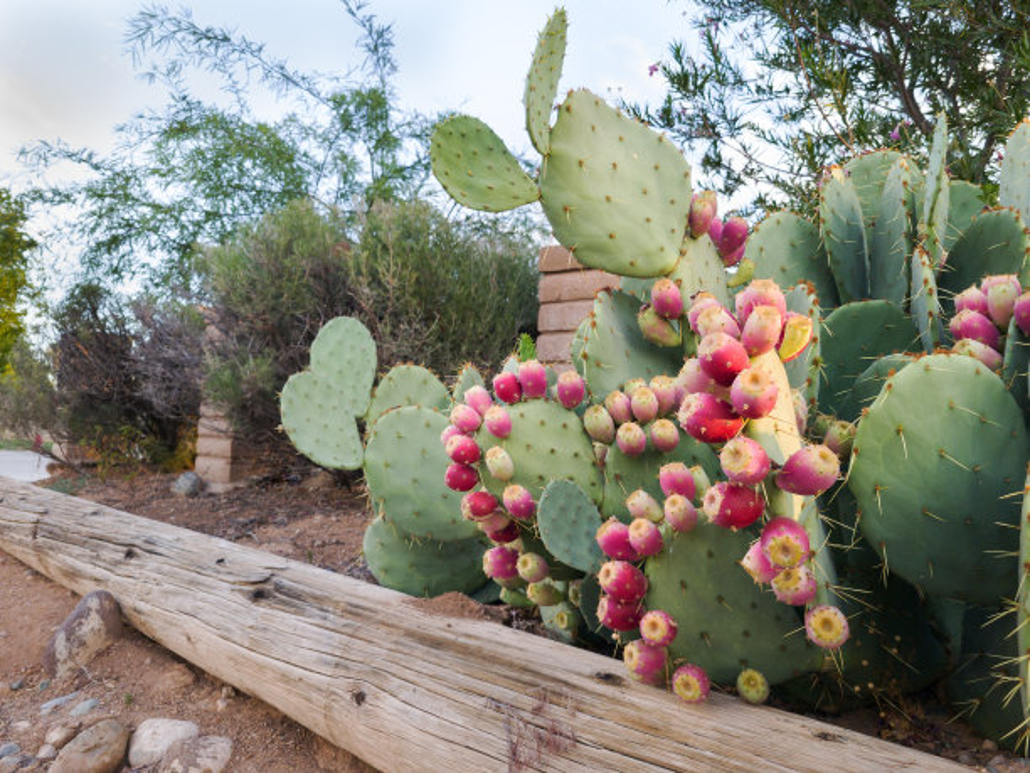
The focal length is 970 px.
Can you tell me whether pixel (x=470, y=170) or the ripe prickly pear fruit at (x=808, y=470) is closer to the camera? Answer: The ripe prickly pear fruit at (x=808, y=470).
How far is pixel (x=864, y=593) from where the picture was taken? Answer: About 103.1 centimeters.
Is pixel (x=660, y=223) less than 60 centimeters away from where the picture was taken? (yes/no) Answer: No.
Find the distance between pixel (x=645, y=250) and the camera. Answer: About 114.3 centimeters.
